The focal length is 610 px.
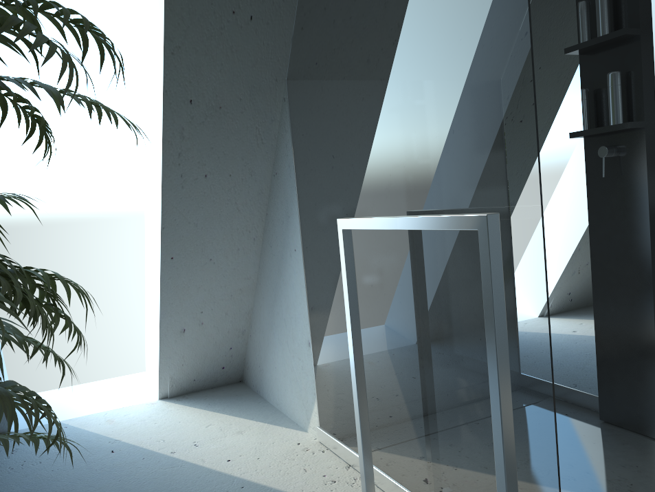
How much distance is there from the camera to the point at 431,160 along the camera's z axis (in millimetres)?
1466

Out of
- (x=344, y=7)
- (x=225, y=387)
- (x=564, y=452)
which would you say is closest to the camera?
(x=344, y=7)

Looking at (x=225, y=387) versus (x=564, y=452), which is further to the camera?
(x=225, y=387)

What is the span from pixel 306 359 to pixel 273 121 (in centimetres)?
92

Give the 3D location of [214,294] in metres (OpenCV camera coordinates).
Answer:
(-0.51, 0.22, 2.77)

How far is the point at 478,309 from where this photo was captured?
137 cm

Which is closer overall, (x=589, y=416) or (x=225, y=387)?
(x=589, y=416)

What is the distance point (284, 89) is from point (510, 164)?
4.00 feet

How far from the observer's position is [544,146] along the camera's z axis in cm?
247

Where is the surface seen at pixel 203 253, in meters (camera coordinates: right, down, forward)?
(-0.53, 0.03, 2.59)

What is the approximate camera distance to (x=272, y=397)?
2807mm

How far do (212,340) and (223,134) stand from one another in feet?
3.67

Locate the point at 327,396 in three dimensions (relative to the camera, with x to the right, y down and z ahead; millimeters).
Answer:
(0, 546, 2217)

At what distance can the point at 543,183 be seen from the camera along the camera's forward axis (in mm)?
2493

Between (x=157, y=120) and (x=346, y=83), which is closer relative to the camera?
(x=346, y=83)

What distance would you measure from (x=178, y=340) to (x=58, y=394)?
2.66ft

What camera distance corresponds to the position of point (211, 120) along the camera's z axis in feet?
7.27

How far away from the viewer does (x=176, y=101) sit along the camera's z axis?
2116 mm

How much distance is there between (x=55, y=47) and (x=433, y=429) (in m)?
1.24

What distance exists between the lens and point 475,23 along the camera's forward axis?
4.18ft

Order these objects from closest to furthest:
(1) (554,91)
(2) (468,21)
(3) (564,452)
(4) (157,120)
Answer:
(2) (468,21), (3) (564,452), (4) (157,120), (1) (554,91)

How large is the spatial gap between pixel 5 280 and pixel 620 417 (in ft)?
6.74

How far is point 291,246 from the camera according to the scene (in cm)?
237
